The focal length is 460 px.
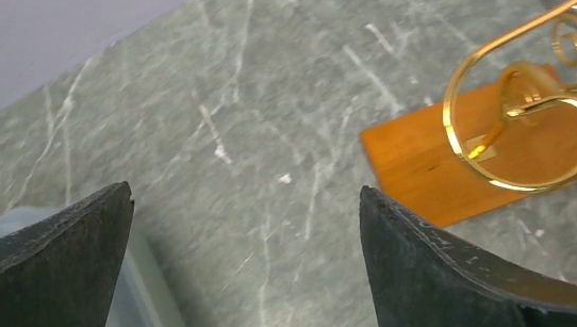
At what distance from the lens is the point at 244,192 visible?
20.08 inches

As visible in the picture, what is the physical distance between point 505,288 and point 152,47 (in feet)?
1.841

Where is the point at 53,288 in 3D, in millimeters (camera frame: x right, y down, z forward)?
(-48, 26, 93)

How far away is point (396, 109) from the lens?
0.516m

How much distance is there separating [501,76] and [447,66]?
5.9 centimetres

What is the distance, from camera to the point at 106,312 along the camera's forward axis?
0.127 meters

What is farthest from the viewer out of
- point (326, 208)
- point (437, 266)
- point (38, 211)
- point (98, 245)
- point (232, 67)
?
point (232, 67)

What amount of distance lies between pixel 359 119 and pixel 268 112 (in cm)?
10.3

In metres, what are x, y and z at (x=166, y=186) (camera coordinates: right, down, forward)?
(-0.140, 0.027, 0.521)

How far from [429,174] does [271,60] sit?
222 millimetres

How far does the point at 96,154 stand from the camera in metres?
0.540

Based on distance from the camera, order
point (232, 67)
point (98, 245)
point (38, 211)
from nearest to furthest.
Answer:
point (98, 245)
point (38, 211)
point (232, 67)

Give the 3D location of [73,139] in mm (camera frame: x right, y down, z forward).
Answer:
(-264, -30, 548)

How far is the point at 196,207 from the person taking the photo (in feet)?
1.677

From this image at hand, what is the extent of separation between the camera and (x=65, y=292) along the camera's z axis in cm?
9.9

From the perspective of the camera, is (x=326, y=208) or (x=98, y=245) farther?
(x=326, y=208)

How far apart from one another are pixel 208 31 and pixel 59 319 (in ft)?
1.681

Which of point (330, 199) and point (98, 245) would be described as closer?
point (98, 245)

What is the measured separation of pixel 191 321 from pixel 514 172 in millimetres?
362

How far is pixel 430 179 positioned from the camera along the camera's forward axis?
1.556ft

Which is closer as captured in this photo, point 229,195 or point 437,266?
point 437,266

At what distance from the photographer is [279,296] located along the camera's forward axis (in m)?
0.480

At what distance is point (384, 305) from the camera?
0.398ft
